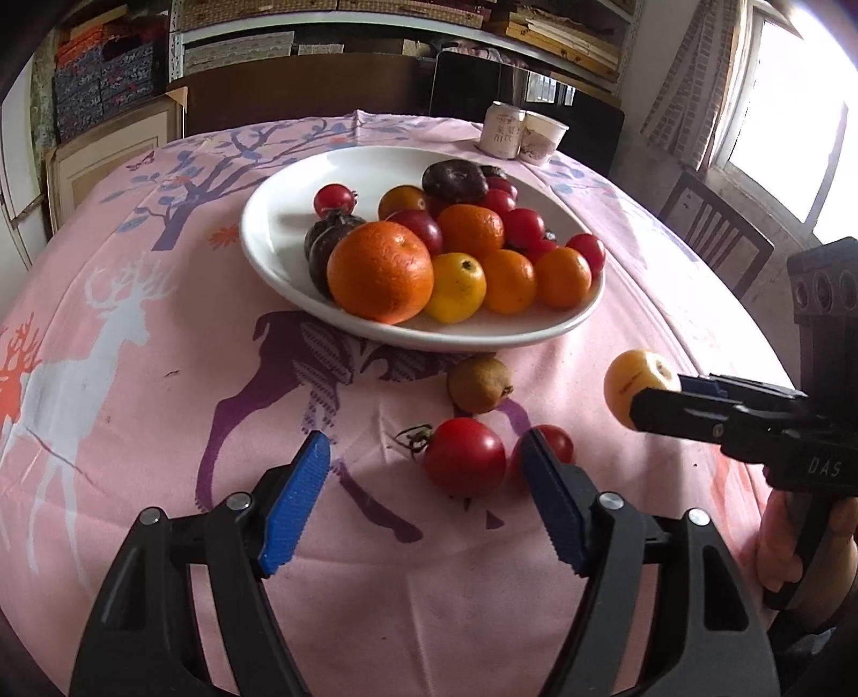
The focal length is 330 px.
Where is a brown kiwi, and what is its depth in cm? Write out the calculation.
Position in the image: (479, 385)
Endpoints: (448, 393), (511, 376)
Apparent span = √((511 − 448)² + (393 − 376)²) = 65 px
Actual span ≈ 3.0 cm
Distance = focal length × actual span ÷ apparent span = 330 × 3.0 ÷ 65 = 15.2 cm
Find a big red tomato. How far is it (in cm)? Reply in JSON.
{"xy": [464, 457], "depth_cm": 11.4}
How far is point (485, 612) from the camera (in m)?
0.096
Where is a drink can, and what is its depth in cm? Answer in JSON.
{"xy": [502, 130], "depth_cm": 41.3}
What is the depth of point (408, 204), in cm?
20.1
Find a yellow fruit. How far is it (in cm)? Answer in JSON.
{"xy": [633, 381], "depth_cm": 12.0}
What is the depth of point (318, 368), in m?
0.156
